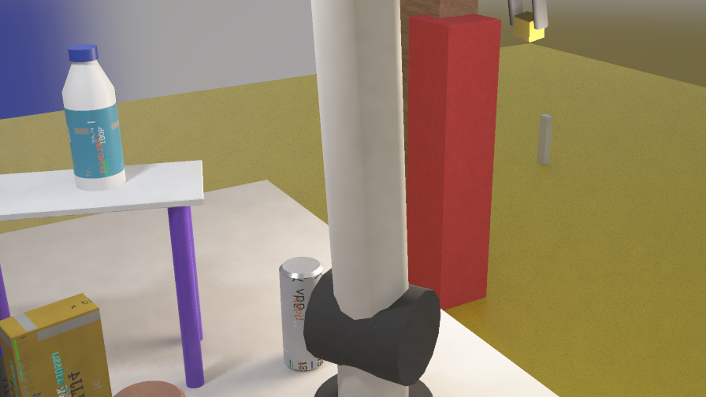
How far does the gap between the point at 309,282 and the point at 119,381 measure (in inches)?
10.38

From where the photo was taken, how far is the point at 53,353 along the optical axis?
80.9 cm

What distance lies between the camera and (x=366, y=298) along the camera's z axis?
0.80m

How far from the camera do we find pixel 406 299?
2.654 ft

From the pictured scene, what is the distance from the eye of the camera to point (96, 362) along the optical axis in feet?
2.77

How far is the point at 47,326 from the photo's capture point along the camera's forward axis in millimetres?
797

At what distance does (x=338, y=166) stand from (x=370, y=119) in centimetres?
5.7

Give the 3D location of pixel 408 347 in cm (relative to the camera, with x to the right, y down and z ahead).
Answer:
(5.5, 14.8, 81.1)

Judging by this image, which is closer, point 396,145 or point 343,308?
point 396,145

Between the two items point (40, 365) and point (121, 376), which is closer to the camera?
point (40, 365)

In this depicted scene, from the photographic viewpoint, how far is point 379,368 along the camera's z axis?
813mm

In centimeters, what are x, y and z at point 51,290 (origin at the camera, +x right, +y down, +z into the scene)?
(-44.3, 13.5, 120.5)

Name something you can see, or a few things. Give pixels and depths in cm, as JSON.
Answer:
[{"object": "bottle", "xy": [92, 122], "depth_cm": 88.1}, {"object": "block", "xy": [526, 27], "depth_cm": 111.0}, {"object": "can", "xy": [294, 308], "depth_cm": 96.8}]

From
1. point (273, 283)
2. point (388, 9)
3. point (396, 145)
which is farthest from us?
point (273, 283)

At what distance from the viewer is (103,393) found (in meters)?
0.86

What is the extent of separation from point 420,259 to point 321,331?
2.00 meters

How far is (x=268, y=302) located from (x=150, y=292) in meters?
0.18

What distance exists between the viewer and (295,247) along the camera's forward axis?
52.31 inches
